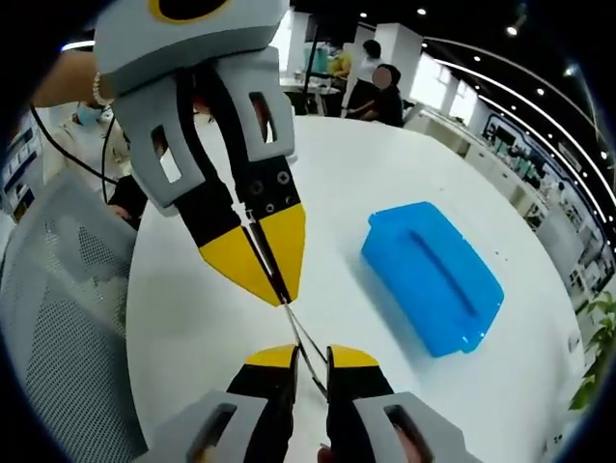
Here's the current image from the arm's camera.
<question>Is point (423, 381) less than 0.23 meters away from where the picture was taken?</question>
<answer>Yes.</answer>
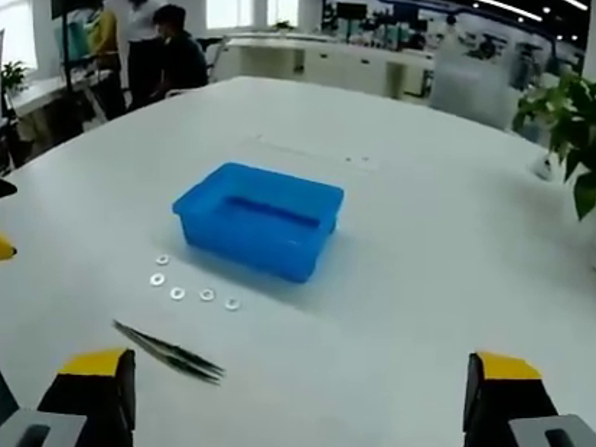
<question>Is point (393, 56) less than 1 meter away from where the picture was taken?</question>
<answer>No.</answer>
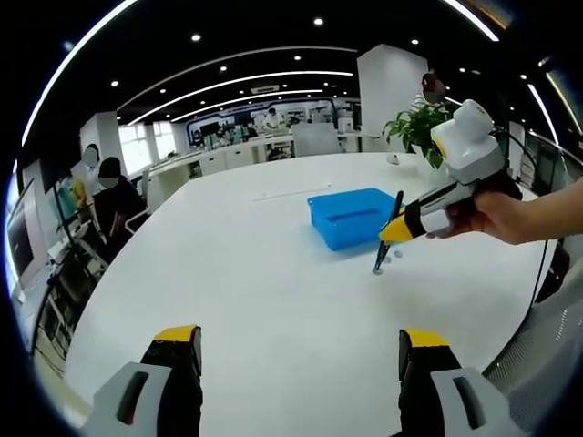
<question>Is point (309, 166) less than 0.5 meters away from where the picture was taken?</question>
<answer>No.</answer>
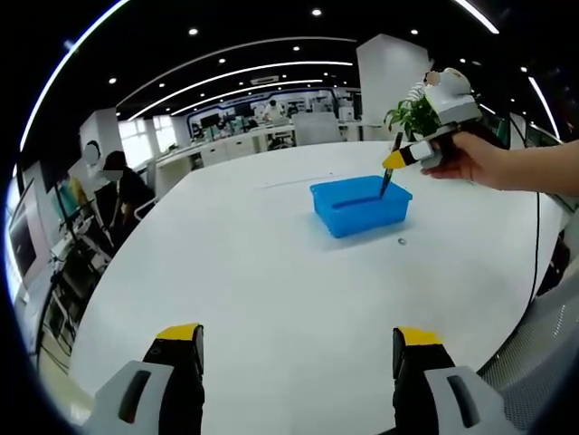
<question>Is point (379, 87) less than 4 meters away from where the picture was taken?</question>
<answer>Yes.</answer>
